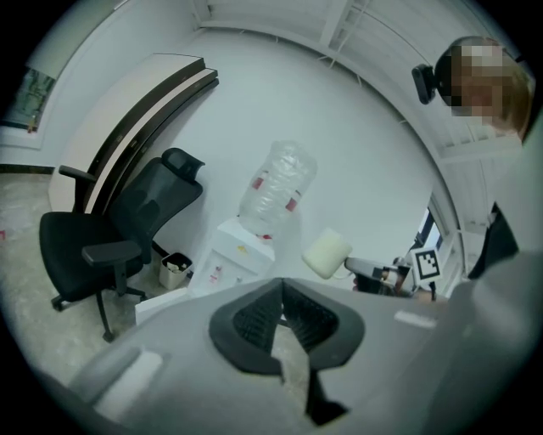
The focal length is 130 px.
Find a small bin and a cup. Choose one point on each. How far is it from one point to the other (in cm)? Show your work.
Small bin: pixel (176, 268), depth: about 82.4 cm
Cup: pixel (327, 252), depth: about 24.6 cm
Gap in the image plane: about 96.6 cm
Depth gap = 82.4 - 24.6 = 57.8 cm
Straight-line distance = sqrt(gap in the image plane^2 + depth gap^2) = sqrt(96.6^2 + 57.8^2) = 112.6 cm
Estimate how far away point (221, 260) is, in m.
0.532
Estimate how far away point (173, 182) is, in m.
0.669
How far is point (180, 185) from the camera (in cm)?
67.8
